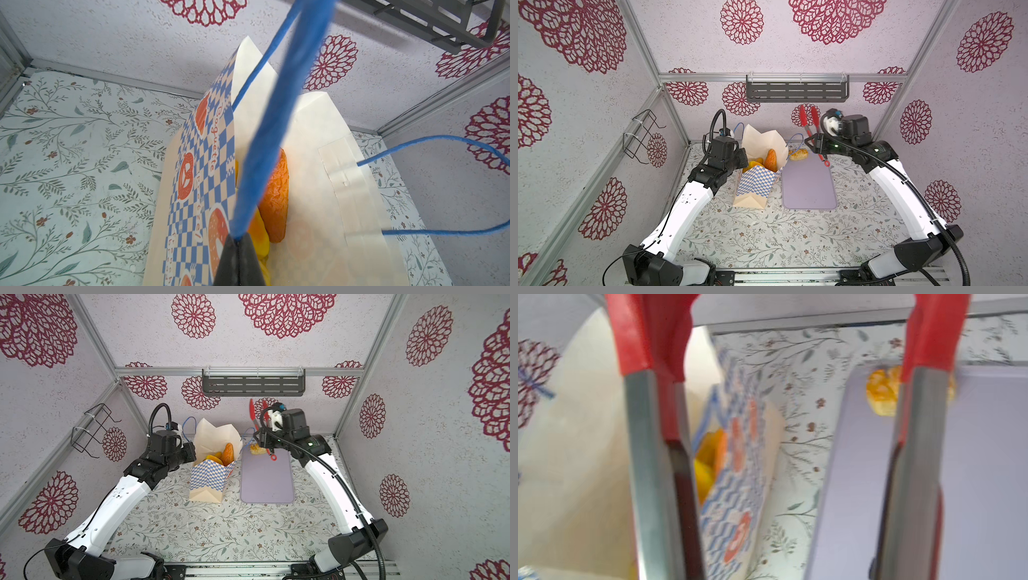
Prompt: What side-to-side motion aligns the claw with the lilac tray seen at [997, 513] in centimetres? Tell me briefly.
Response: 23.9 centimeters right, more or less.

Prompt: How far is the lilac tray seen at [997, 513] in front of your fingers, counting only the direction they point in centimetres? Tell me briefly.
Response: 20.7 centimeters in the pointing direction.

